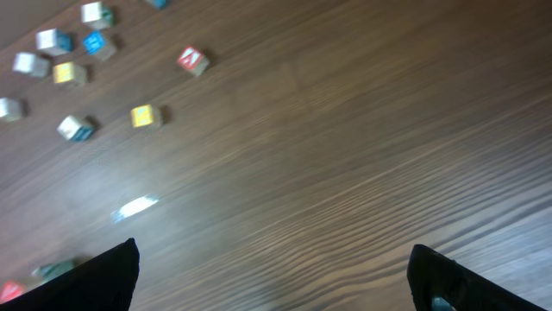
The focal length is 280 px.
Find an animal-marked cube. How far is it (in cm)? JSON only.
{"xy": [100, 47], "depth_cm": 45.9}
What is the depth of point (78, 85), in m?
0.490
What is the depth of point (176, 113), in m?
0.465
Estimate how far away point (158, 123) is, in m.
0.457
